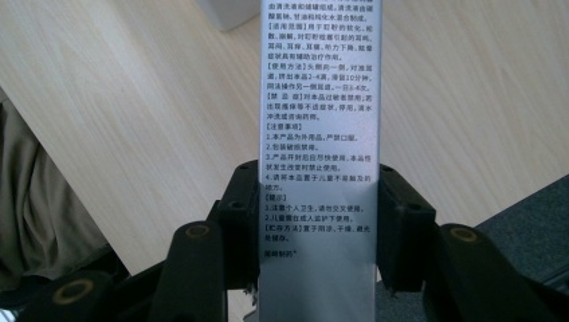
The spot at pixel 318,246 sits 8.5 cm from the camera.
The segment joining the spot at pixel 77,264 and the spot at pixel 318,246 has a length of 45.9 cm.
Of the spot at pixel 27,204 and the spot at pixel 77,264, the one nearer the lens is the spot at pixel 27,204.
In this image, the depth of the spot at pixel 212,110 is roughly 28.4 cm.
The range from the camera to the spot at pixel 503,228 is 101.3 cm.
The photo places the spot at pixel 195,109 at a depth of 28.3 cm.
